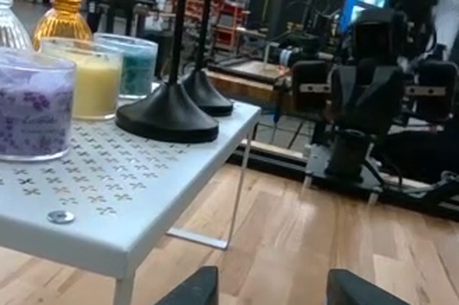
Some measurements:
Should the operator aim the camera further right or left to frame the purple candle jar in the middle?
left

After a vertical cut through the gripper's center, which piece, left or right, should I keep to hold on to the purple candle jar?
left

